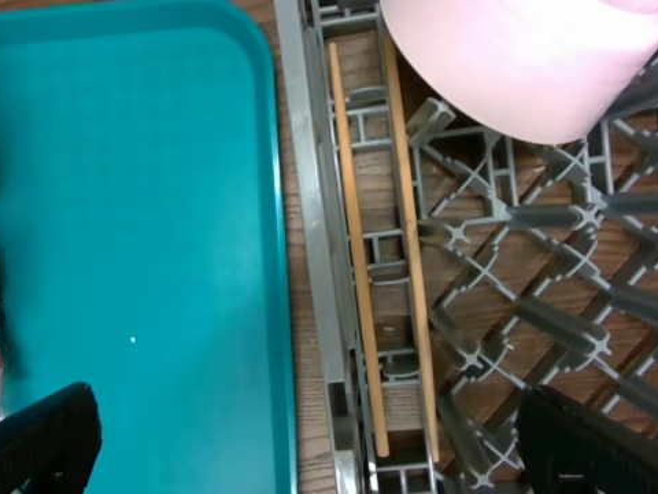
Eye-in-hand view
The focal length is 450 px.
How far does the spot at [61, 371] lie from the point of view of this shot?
About 29.1 centimetres
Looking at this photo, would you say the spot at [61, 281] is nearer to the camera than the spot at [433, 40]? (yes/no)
No
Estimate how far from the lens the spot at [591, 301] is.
About 26.9 centimetres
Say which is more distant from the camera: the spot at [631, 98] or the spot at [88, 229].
The spot at [88, 229]
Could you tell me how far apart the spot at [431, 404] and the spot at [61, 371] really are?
About 24.2 centimetres
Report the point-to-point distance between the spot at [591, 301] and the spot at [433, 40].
About 18.9 centimetres
